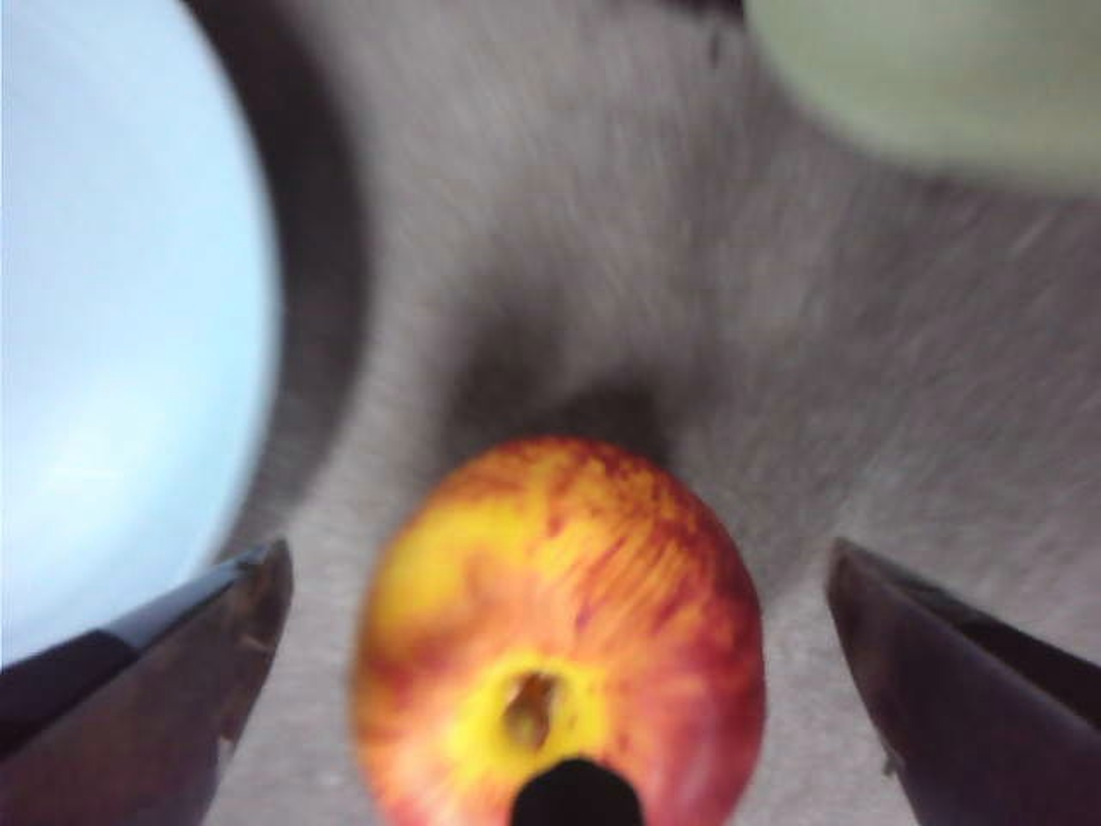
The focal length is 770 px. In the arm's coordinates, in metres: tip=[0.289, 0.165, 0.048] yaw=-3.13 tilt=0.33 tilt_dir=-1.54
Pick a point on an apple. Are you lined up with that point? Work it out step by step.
Apple: at (559, 628)
Where the gripper would land: (563, 560)
Error right in the picture: about -0.001 m
Error up in the picture: about -0.003 m
Picture right, in the arm's axes = (cos(yaw), sin(yaw)) = (cos(-3.13), sin(-3.13)) = (-1.000, -0.012)
Picture up, in the arm's axes = (-sin(yaw), cos(yaw)) = (0.012, -1.000)
Move = error right * picture right + error up * picture up = -0.001 * (-1.000, -0.012) + (-0.003) * (0.012, -1.000) = (0.001, 0.003) m
New position = tip + move = (0.289, 0.165) + (0.001, 0.003) = (0.290, 0.168) m
Distance to move = sqrt(0.001^2 + 0.003^2) = 0.003 m
Lined up (within 0.02 m)? 0.003 < 0.02, so yes
